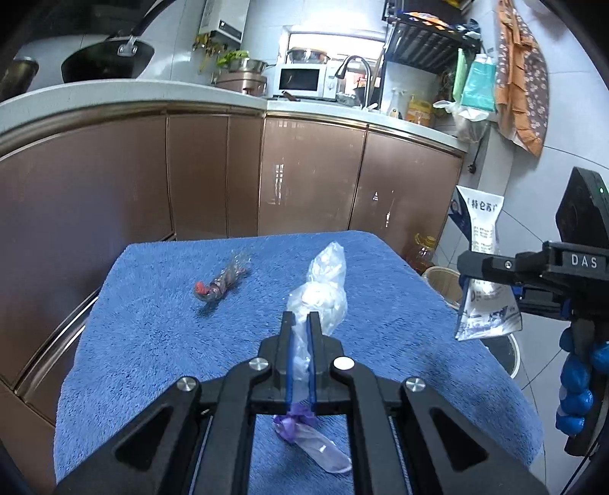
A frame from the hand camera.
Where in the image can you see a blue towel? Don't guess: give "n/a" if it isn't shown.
152,342
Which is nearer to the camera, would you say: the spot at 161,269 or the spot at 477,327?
the spot at 477,327
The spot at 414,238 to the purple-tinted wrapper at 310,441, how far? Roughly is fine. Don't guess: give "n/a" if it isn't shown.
about 37 inches
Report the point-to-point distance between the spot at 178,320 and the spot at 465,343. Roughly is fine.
about 16 inches
